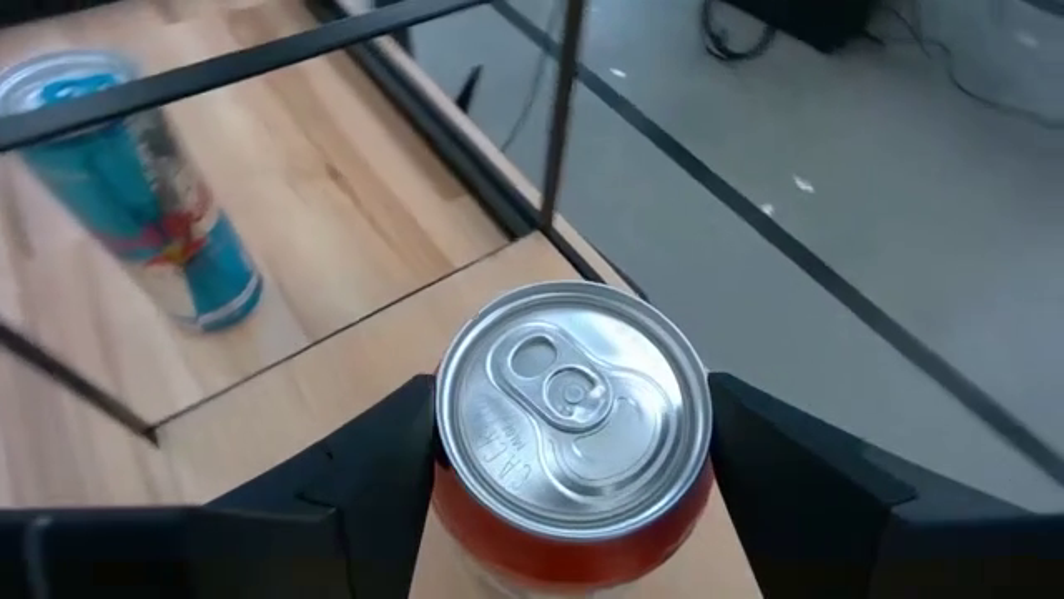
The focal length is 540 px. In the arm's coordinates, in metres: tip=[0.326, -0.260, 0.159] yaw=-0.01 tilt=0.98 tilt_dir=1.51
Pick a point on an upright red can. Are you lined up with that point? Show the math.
Upright red can: at (572, 436)
Going straight down, the gripper lands at: (580, 392)
Offset right in the image ≈ -0.002 m
Offset up in the image ≈ -0.009 m
Image right, in the arm's axes = (cos(yaw), sin(yaw)) = (cos(-0.01), sin(-0.01)) = (1.000, -0.010)
Image up, in the arm's axes = (-sin(yaw), cos(yaw)) = (0.010, 1.000)
Move = offset right * image right + offset up * image up = -0.002 * (1.000, -0.010) + (-0.009) * (0.010, 1.000) = (-0.002, -0.009) m
Target = tip + move = (0.326, -0.260) + (-0.002, -0.009) = (0.324, -0.269) m
Length of the move = sqrt((-0.002)^2 + (-0.009)^2) = 0.009 m
Lined up (within 0.02 m)? 0.009 < 0.02, so yes
